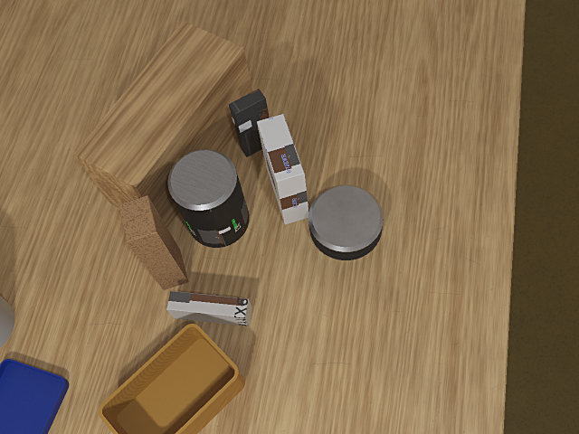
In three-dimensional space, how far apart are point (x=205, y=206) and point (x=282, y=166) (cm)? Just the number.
9.1
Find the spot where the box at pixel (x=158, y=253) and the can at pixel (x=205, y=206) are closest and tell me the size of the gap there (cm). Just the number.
2.1
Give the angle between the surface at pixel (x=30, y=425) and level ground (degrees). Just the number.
0
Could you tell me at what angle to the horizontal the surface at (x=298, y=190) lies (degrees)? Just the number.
90
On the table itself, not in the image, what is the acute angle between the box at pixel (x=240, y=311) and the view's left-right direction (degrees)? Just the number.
7
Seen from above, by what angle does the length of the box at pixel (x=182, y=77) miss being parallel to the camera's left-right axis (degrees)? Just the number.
59
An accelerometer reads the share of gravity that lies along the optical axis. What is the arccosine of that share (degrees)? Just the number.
26
